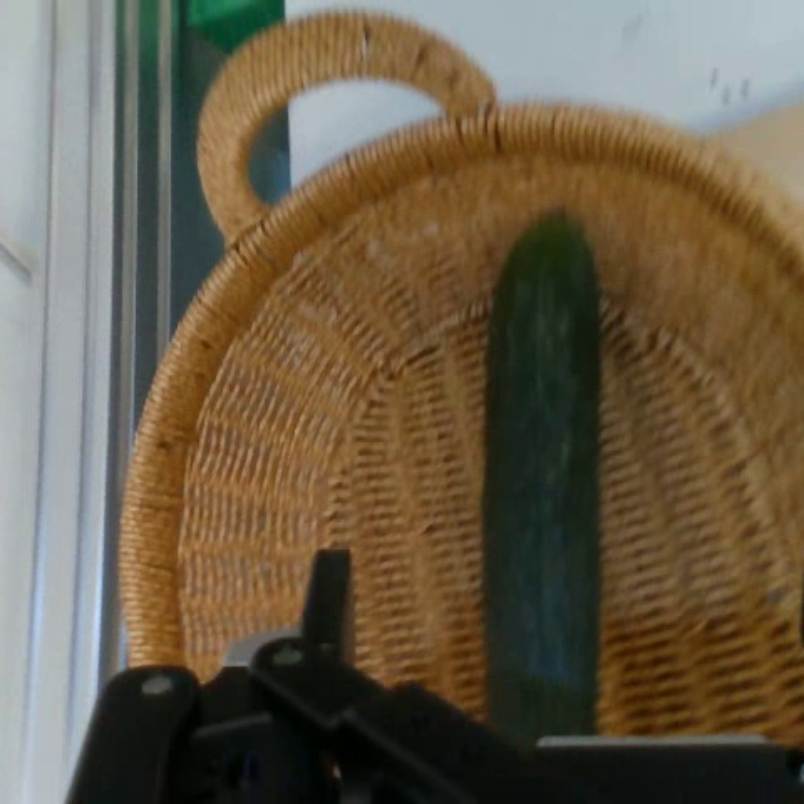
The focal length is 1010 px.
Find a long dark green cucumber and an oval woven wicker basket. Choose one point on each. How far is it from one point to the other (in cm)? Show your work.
Long dark green cucumber: pixel (545, 486), depth ≈ 32.0 cm
Oval woven wicker basket: pixel (302, 501), depth ≈ 39.7 cm
Offset across the image ≈ 8.4 cm
Depth offset = 39.7 - 32.0 = 7.7 cm
Straight-line distance = √(offset across the image² + depth offset²) = √(8.4² + 7.7²) = 11.4 cm
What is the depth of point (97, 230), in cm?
55.2
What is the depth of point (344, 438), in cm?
40.0
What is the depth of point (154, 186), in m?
0.577
